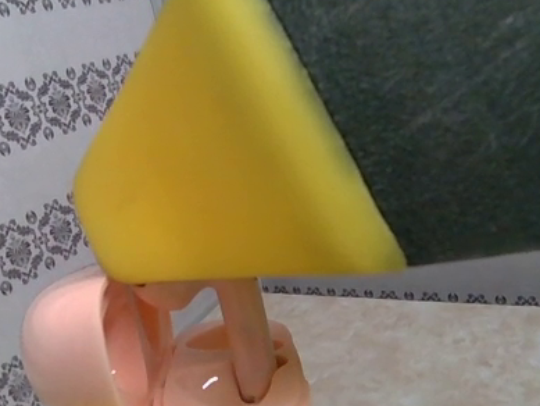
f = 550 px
How much distance lies between the spot at <462, 391> and the spot at <97, 142>, point to point?
A) 21 inches
B) 38 inches

A)

Quick one: depth of the pale pink stemmed plastic earbud at <243, 344>?
A) 4 inches
B) 6 inches
C) 3 inches

C)

Is the spot at <530, 374> or is the spot at <38, 117> the farther one from the camera?
A) the spot at <530, 374>
B) the spot at <38, 117>

B)

If you measured straight from the pale pink stemmed plastic earbud at <243, 344> to the spot at <38, 117> with a ruler, what would you get?
A) 24 inches
B) 12 inches

A)

What's the distance between the spot at <70, 260> and the spot at <242, 78>?
A) 83 inches
B) 25 inches
C) 45 inches
D) 13 inches

B)

Which is more close to camera, the spot at <462, 391> or the spot at <97, 142>?
A) the spot at <97, 142>
B) the spot at <462, 391>

A)

